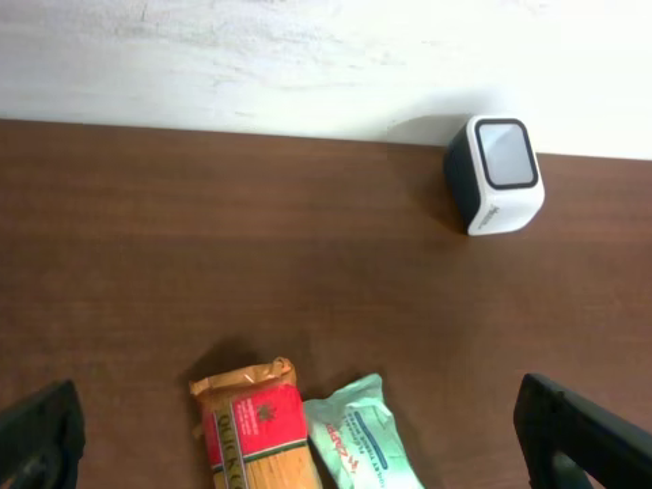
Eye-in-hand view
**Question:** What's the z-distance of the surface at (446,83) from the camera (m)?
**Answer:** The surface at (446,83) sits about 0.523 m away.

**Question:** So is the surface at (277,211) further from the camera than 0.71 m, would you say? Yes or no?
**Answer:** no

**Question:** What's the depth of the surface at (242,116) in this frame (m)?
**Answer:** The surface at (242,116) sits about 0.524 m away.

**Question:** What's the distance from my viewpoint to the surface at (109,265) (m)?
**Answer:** Its depth is about 0.415 m.

